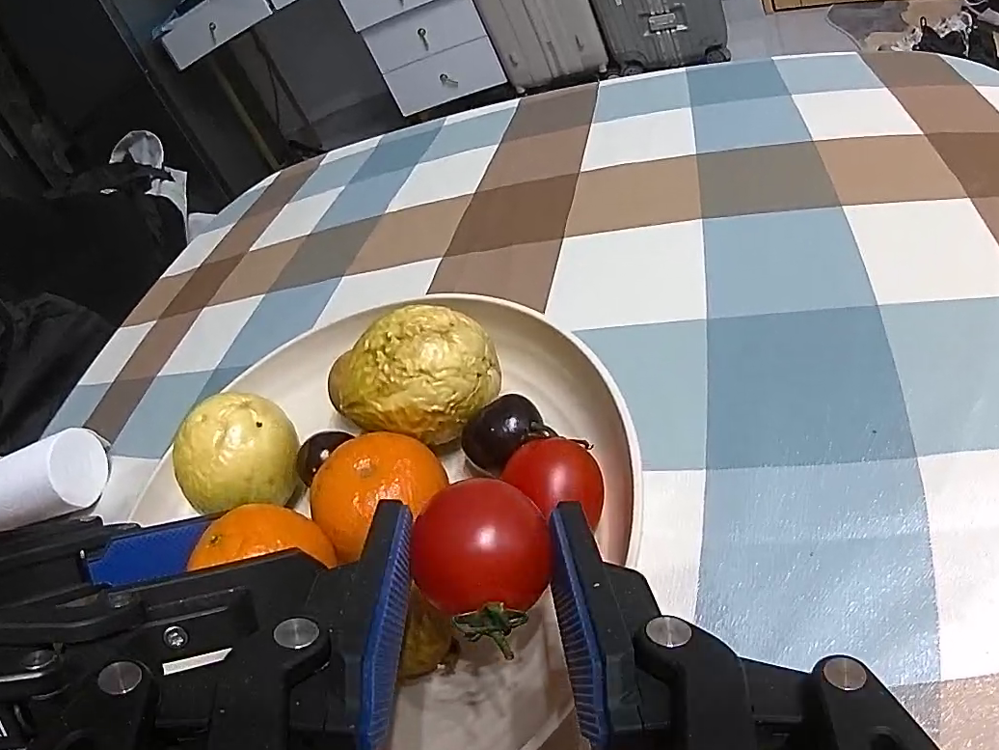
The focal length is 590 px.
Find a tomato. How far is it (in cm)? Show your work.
Location: (482, 545)
Endpoints: (449, 619), (514, 486)
Size in the image = sqrt((514 - 449)^2 + (619 - 486)^2) = 148 px
True size ≈ 3.0 cm
Distance from the camera = focal length * true size / size in the image = 590 * 3.0 / 148 = 12.0 cm
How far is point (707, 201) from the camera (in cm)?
25.2
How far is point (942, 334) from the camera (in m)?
0.155
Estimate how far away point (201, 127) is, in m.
1.775
